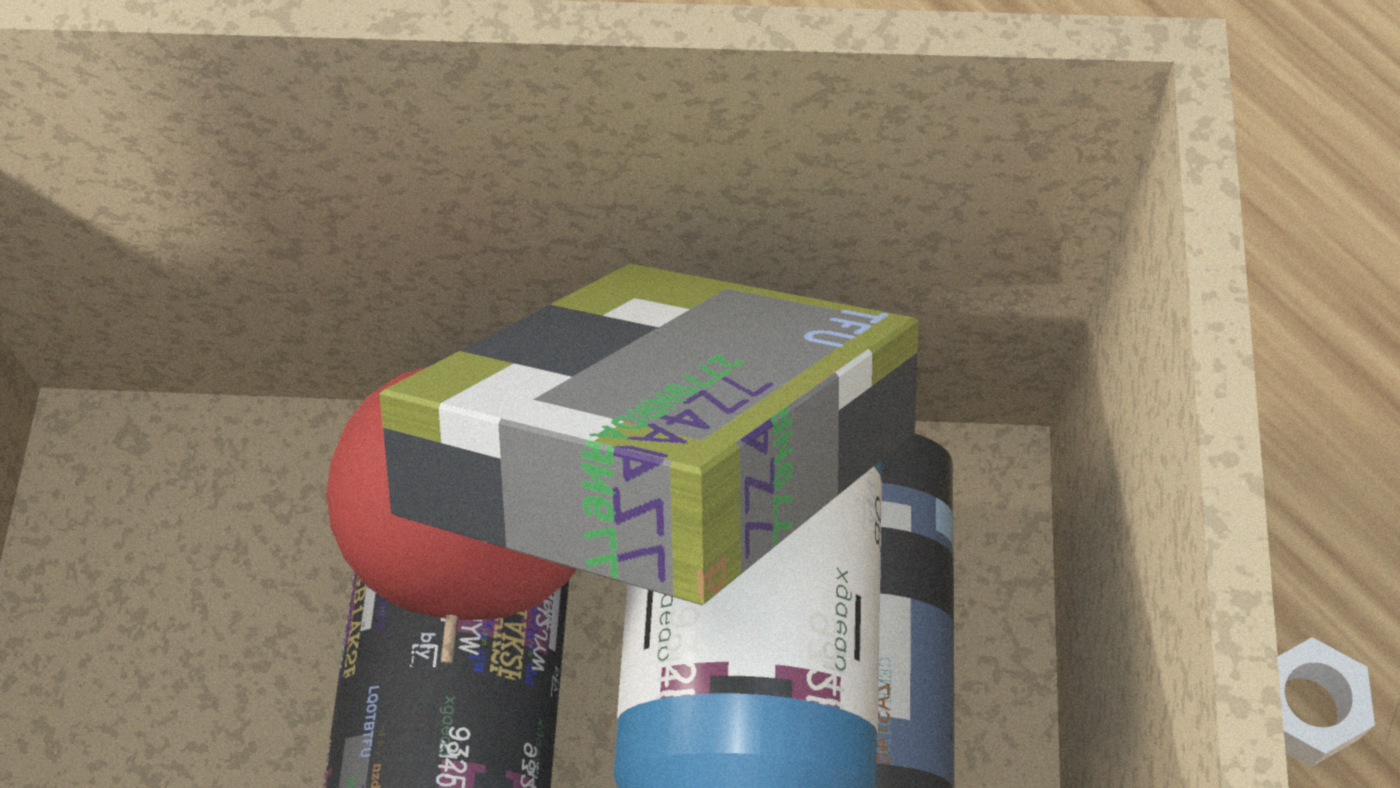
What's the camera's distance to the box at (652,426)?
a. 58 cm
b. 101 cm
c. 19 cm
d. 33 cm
d
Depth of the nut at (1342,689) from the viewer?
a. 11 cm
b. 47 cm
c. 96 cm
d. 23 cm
b
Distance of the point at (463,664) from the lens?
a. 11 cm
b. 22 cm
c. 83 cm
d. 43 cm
d
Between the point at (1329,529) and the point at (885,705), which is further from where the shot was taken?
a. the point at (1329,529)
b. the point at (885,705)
a
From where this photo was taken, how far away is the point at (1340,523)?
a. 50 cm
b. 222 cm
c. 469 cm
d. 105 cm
a
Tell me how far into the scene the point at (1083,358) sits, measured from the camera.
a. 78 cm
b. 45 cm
b
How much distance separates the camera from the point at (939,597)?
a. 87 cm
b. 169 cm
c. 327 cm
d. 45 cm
d
